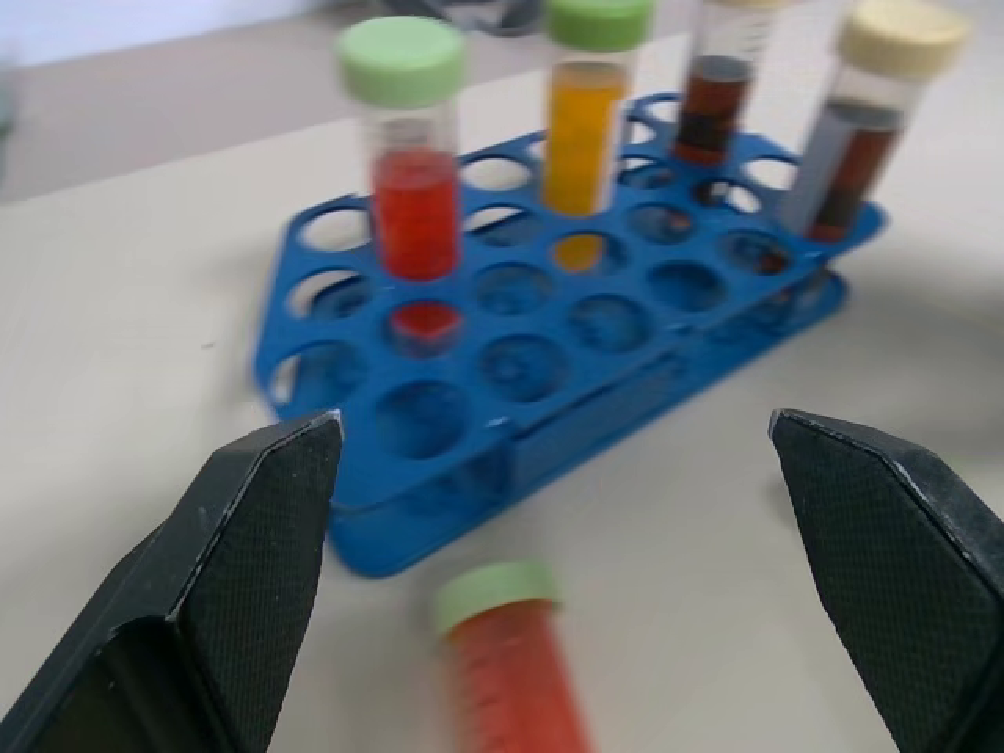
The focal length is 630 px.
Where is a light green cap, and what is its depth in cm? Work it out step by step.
Pixel: (399, 61)
Edges: (339, 61), (463, 61)
Apparent span = 463 - 339 = 124 px
Real span ≈ 3.4 cm
Distance = focal length · real span / apparent span = 630 · 3.4 / 124 = 17.3 cm
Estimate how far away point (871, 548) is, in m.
0.075
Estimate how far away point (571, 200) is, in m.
0.246
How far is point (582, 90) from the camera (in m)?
0.211
